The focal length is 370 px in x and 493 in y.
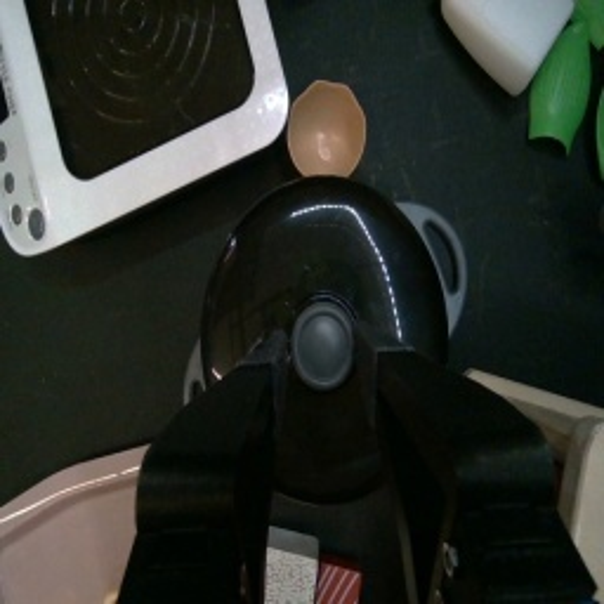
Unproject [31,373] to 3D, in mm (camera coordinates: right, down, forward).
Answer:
(-177, 35, 240)

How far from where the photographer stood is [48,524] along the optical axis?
9.31 inches

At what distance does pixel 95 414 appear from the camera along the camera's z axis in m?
0.24

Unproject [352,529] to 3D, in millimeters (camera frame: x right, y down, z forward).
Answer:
(34, 111, 241)

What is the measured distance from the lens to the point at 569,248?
0.743 ft

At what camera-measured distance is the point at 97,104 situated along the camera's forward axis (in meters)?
0.20

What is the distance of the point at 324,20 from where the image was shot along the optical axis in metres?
0.23

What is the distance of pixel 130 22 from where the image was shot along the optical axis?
20.3 cm

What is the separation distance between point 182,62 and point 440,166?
0.16m

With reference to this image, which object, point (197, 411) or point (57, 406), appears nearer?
point (197, 411)

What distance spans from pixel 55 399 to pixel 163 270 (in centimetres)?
9.6

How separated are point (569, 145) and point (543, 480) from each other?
0.693 ft

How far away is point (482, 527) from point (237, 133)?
17.8 centimetres

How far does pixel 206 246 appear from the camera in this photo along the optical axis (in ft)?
0.78

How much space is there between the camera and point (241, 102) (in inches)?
7.88

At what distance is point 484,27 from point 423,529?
0.661 ft

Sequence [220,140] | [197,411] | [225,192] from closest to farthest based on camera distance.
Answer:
[197,411] < [220,140] < [225,192]

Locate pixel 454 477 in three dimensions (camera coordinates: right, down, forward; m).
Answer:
(0.030, 0.025, 0.071)

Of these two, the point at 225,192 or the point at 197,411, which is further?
the point at 225,192

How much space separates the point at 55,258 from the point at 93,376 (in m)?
0.06

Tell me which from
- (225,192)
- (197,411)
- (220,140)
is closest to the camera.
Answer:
(197,411)

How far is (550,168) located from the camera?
0.742ft

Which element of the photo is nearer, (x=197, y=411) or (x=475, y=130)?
(x=197, y=411)
